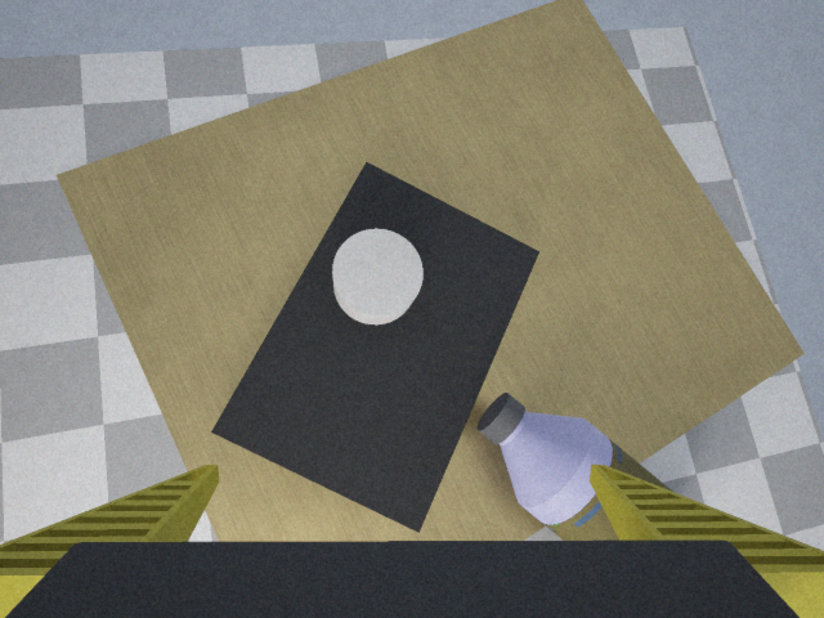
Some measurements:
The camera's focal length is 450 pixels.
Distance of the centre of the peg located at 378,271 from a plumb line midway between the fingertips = 97 mm
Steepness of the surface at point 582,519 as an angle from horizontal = 37°
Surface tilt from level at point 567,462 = 33°
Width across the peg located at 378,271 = 55 mm
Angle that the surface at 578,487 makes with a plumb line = 76°
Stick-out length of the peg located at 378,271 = 31 mm
